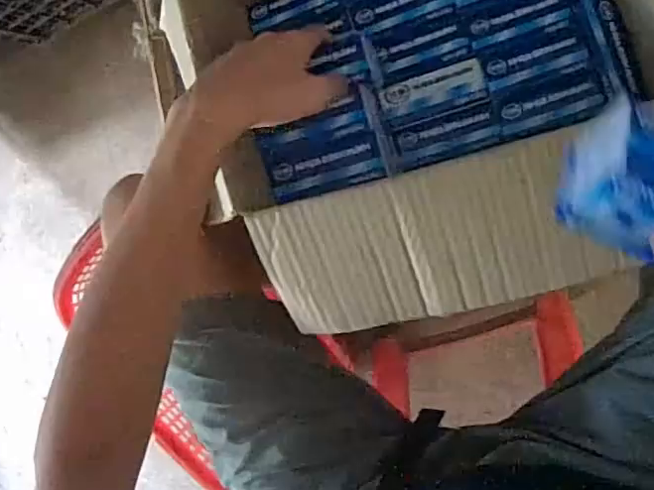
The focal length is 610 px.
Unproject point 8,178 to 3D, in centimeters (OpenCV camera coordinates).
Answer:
(-64.9, -11.2, 112.0)

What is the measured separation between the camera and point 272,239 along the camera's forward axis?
0.443 metres

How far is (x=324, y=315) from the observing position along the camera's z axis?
18.25 inches

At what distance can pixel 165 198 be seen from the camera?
1.184 ft

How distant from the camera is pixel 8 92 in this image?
1.061 metres

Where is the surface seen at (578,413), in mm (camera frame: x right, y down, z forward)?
(206, 147, 465)

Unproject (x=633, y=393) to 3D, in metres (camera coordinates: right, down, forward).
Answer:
(0.245, 0.130, 0.442)

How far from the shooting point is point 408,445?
49.2 cm

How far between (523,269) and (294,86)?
208mm

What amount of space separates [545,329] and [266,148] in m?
0.464

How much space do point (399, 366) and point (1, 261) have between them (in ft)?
2.726

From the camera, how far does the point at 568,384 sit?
0.493 m

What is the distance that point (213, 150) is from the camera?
1.262 ft

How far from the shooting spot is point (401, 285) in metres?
0.440

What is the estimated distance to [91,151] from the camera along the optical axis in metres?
1.056
